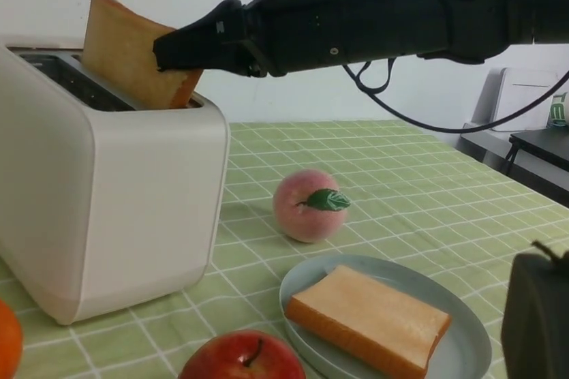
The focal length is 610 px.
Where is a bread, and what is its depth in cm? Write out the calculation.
Pixel: (388, 328)
Edge pixels: (305, 290), (432, 352)
Span in the image = √((432 - 305)² + (352 - 290)²) = 141 px
True span ≈ 11.0 cm
Depth = focal length · true span / span in the image = 610 · 11.0 / 141 = 47.6 cm
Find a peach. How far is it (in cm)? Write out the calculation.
Pixel: (310, 202)
Edge pixels: (288, 175), (329, 236)
Span in the image = √((329 - 288)² + (236 - 175)²) = 73 px
True span ≈ 7.6 cm
Depth = focal length · true span / span in the image = 610 · 7.6 / 73 = 63.5 cm
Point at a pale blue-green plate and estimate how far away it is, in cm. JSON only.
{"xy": [461, 356], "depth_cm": 53.0}
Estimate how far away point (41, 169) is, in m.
0.414
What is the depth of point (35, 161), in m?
0.419
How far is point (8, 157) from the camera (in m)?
0.447
